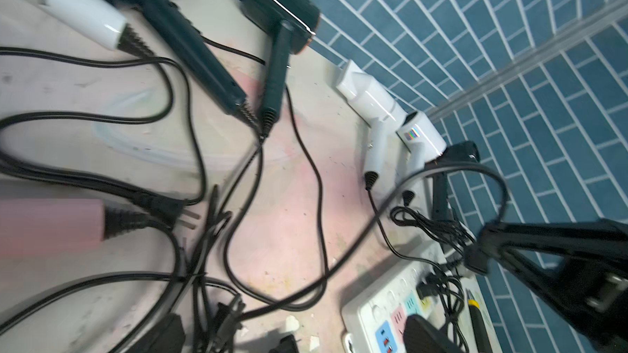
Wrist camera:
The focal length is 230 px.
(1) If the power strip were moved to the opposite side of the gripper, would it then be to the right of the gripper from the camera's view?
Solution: No
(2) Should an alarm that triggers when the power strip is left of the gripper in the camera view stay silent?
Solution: Yes
